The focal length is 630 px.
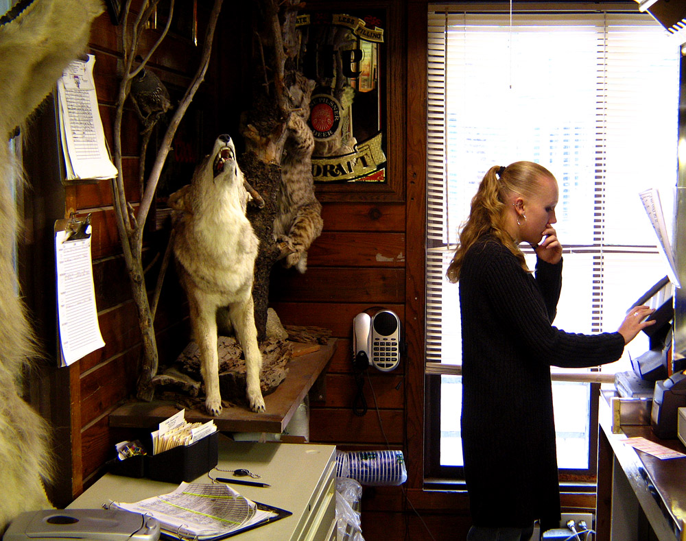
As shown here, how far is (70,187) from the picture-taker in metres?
1.49

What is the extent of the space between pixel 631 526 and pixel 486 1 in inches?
81.3

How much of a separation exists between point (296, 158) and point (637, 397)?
4.92 ft

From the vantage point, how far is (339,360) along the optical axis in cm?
279

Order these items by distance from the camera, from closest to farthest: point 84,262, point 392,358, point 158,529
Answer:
point 158,529, point 84,262, point 392,358

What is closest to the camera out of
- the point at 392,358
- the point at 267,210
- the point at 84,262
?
the point at 84,262

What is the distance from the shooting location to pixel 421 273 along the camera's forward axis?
2740 mm

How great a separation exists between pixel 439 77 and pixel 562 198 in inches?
28.9

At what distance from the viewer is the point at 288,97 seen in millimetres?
2174

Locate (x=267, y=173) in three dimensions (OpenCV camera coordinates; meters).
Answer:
(-0.26, -0.33, 2.14)

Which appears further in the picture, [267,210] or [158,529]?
[267,210]

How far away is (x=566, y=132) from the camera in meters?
2.64

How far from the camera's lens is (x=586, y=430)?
9.30 feet

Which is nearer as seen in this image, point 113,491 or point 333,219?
point 113,491

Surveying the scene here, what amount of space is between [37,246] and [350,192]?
1.52m

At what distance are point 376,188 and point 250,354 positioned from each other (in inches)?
45.4

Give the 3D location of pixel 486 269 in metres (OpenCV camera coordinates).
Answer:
(0.41, 0.00, 1.80)

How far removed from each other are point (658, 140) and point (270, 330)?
1.78 m

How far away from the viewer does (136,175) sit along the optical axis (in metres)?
1.87

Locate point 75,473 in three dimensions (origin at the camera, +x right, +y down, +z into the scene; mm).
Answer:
(-655, 496, 1537)

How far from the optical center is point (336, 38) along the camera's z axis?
266 cm

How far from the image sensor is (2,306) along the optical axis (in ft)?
3.30

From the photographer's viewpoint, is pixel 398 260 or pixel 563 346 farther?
pixel 398 260
